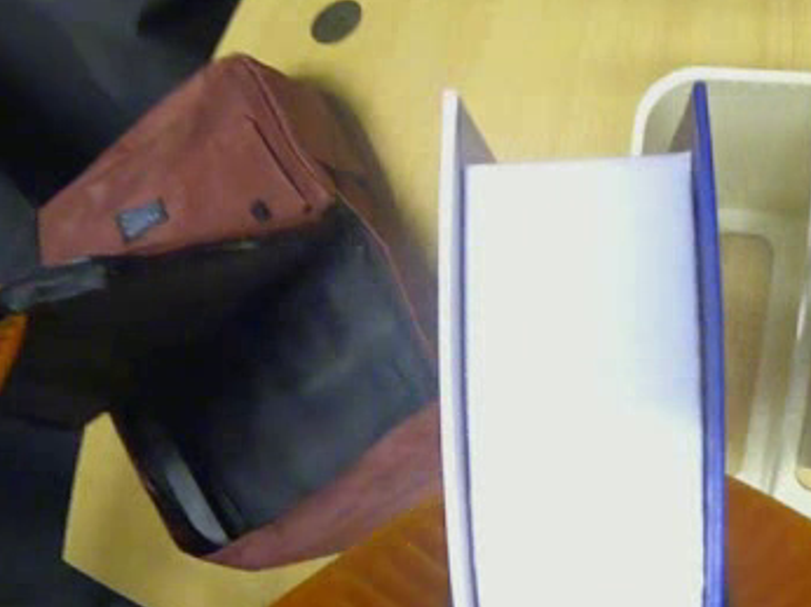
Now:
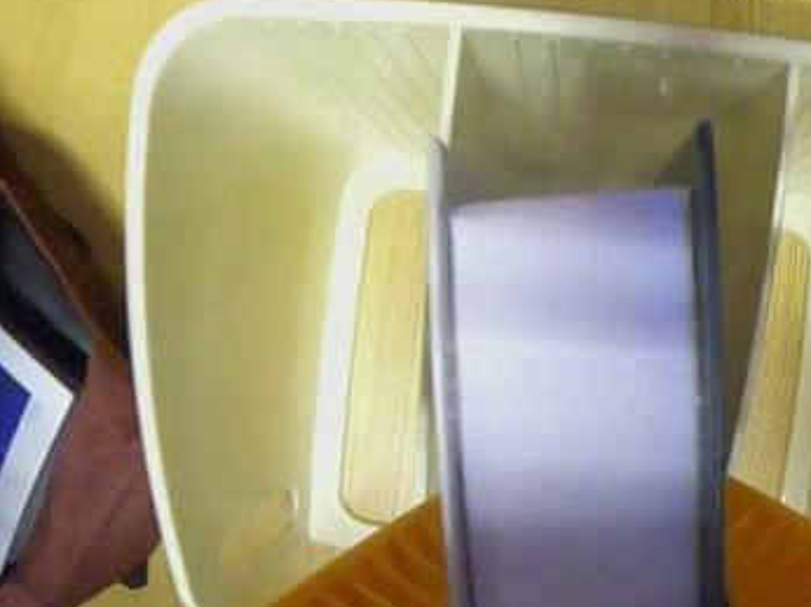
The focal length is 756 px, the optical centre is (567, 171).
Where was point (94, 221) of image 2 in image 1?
hidden
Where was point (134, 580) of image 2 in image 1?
hidden
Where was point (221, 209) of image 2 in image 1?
hidden
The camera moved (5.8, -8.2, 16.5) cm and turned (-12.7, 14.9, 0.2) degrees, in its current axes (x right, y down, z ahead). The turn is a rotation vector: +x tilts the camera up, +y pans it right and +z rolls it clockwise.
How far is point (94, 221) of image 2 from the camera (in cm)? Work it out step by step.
Match in image 1: hidden, so can't triangulate
Depth by eye ≈ 36.5 cm
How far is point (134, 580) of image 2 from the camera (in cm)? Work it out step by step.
Match in image 1: hidden, so can't triangulate
Depth by eye ≈ 32.7 cm
